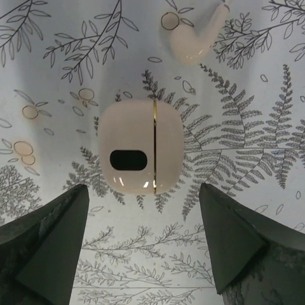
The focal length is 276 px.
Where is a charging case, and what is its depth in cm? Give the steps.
Pixel: (141, 156)
Edge pixels: (140, 100), (140, 194)
Apparent size = 194 − 100 = 94 px
True size ≈ 5.0 cm
Depth = focal length × true size / apparent size = 276 × 5.0 / 94 = 14.7 cm
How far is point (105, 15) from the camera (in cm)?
12.9
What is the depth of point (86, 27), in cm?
13.2
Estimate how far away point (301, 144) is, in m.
0.161
